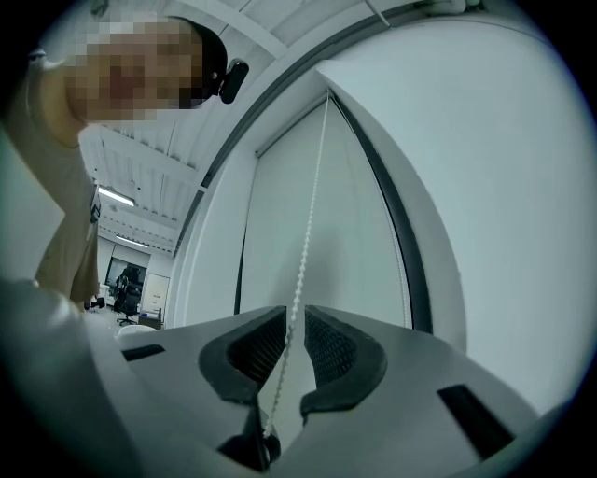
Which one's nearer, the surface at (190,269) or the surface at (366,295)? Use a full sentence.
Between the surface at (190,269) and the surface at (366,295), the one more in the foreground is the surface at (366,295).
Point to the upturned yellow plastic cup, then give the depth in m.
I don't see an upturned yellow plastic cup.
Please tell me the depth of the blind at (359,253) as seen from the camera. A rough figure will do. Use a full sentence.
From where the picture was taken, the blind at (359,253) is about 0.34m away.
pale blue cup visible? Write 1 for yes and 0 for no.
0
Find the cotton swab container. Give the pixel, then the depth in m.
I don't see any cotton swab container in this image.
